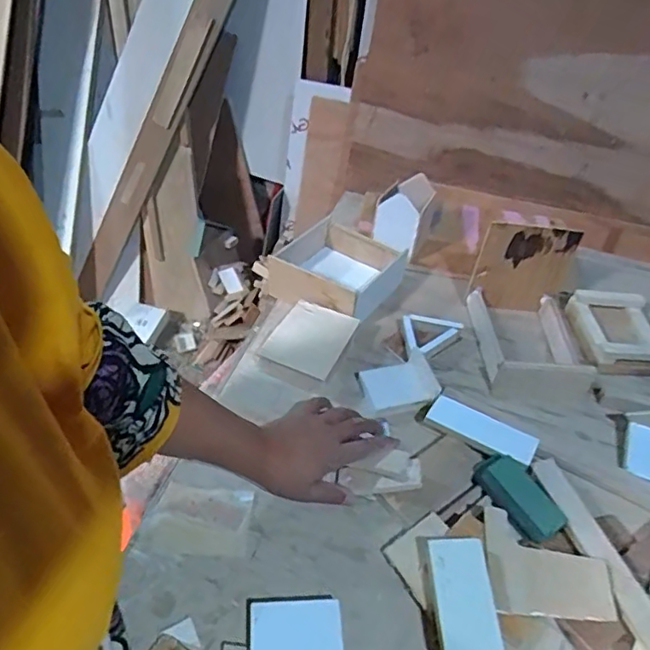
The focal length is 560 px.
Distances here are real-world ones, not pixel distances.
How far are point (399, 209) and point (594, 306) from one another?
31.3 cm

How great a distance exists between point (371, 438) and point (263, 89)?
3.867ft

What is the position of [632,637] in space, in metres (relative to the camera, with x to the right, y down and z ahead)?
(0.268, 0.273, 0.494)

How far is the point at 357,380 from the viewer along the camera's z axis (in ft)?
2.313

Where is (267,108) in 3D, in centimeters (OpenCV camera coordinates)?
(-15.5, -57.6, 151.1)

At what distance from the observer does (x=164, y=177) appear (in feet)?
5.133

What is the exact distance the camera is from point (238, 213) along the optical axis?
5.973 ft

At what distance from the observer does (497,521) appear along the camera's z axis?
1.812ft

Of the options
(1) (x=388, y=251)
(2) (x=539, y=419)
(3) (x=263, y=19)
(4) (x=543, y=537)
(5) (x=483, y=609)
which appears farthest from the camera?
(3) (x=263, y=19)

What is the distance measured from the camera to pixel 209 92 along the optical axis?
1.602 metres

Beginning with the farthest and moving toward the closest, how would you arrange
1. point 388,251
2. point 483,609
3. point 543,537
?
point 388,251, point 543,537, point 483,609

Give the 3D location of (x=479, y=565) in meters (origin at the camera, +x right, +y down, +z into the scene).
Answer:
(0.141, 0.219, 0.514)

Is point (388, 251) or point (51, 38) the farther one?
point (51, 38)

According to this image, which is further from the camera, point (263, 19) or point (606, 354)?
point (263, 19)

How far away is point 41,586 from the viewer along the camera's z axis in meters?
0.228

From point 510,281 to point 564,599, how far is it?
1.444 ft

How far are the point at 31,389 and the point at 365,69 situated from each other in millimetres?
1313

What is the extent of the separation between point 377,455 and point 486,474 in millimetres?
112

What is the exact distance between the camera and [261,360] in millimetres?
694

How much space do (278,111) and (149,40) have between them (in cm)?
35.3

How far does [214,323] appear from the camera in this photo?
168.5cm

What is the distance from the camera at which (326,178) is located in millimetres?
1498

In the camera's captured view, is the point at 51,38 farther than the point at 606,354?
Yes
